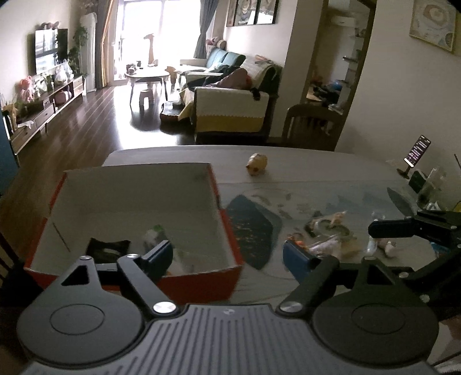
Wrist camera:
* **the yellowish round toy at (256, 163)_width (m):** 0.054
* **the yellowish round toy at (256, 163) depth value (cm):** 54.8
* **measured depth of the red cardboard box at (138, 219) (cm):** 40.0
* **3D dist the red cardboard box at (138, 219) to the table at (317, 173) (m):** 0.523
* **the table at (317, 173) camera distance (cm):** 63.4
